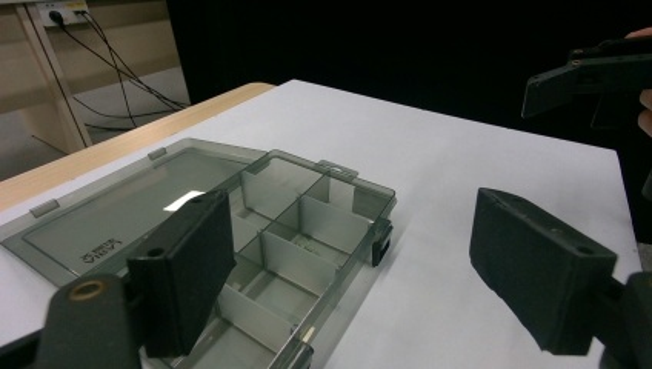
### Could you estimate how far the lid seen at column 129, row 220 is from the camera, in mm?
291 millimeters.

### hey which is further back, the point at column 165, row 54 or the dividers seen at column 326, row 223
The point at column 165, row 54.

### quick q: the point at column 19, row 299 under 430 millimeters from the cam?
Yes.

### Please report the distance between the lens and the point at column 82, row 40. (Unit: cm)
133.2 centimeters.

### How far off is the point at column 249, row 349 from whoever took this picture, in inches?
8.0 inches.

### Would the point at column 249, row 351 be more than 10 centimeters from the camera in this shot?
Yes.

